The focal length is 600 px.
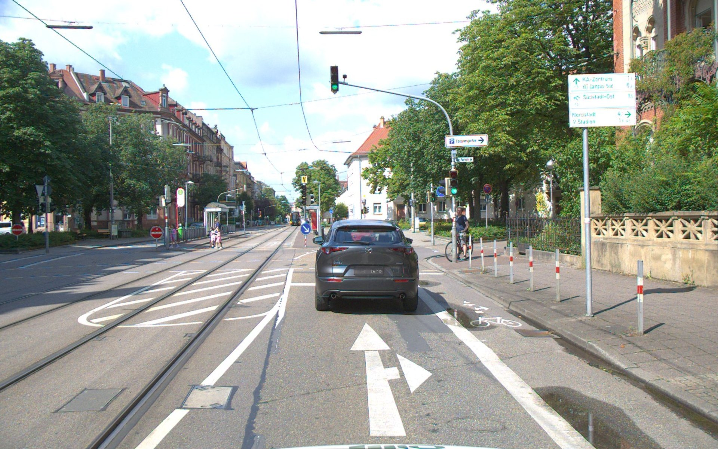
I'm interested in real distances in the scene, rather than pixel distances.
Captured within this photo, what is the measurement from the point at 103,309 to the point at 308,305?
3.62 m

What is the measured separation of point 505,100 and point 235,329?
23.9 meters

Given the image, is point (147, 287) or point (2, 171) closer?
point (147, 287)

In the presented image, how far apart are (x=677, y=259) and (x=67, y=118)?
4617 centimetres

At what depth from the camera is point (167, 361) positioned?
6.55 meters

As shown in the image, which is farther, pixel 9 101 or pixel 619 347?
pixel 9 101

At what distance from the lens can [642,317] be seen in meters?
8.73

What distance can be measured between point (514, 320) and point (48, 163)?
38092 millimetres

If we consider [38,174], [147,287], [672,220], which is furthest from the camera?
[38,174]

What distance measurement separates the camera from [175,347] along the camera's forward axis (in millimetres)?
7260

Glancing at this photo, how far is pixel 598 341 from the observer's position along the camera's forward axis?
7486 millimetres

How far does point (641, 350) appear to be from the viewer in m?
6.98

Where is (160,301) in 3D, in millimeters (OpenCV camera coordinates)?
(-3993, 1493, 11791)

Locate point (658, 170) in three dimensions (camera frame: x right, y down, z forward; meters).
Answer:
(6.52, -1.06, 13.40)

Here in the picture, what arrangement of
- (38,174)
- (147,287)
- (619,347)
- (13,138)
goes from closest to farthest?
(619,347) → (147,287) → (13,138) → (38,174)

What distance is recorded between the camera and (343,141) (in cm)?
5548

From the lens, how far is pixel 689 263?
1187cm

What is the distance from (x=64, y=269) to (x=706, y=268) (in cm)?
1969

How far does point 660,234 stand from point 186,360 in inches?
414

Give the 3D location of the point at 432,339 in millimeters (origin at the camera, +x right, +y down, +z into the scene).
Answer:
(874, 1476, 7855)

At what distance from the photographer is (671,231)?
12.5m

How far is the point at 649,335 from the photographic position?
7566 millimetres

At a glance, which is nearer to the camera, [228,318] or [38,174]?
[228,318]
